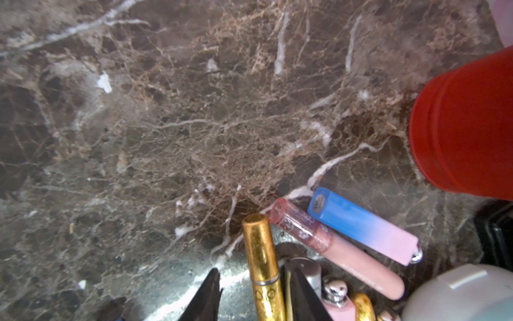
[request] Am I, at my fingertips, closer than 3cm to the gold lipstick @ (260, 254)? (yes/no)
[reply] Yes.
